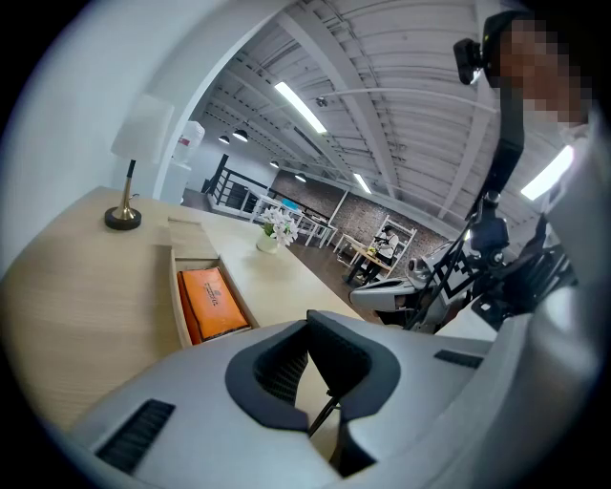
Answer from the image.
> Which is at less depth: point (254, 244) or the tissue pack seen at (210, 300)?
the tissue pack seen at (210, 300)
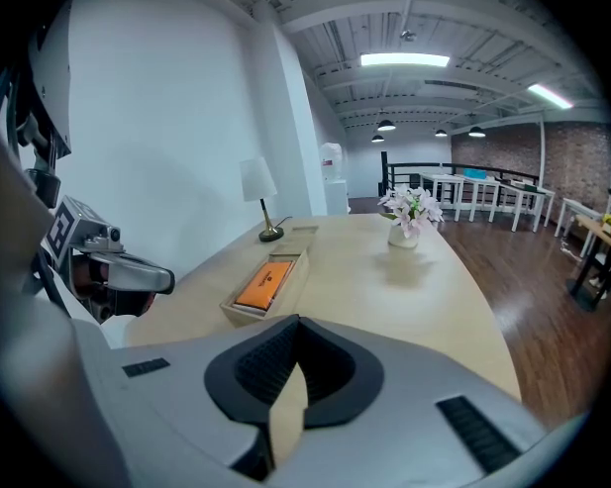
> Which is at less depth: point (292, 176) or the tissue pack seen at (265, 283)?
the tissue pack seen at (265, 283)
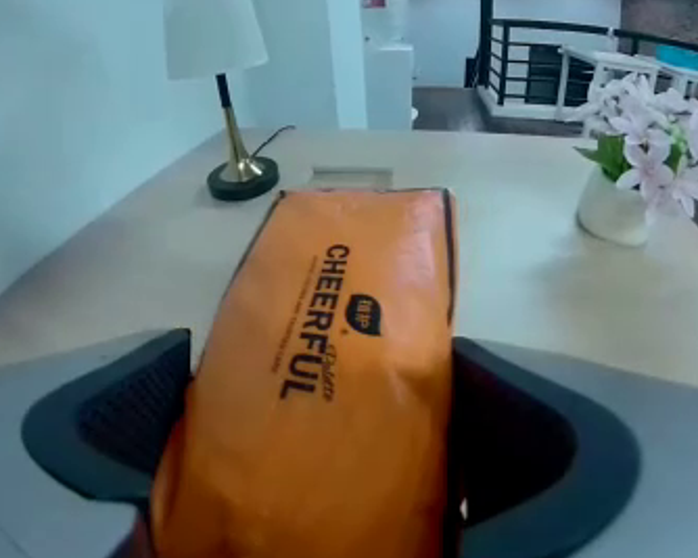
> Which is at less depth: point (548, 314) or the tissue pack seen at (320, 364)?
the tissue pack seen at (320, 364)
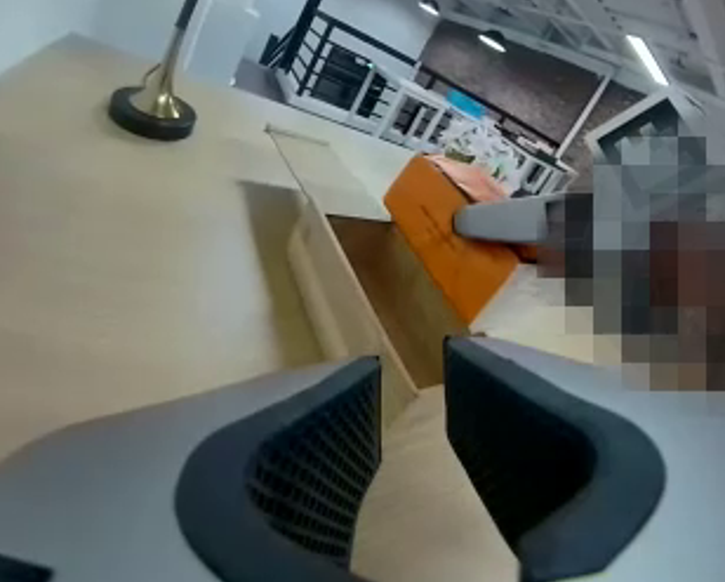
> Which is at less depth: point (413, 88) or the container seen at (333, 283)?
the container seen at (333, 283)
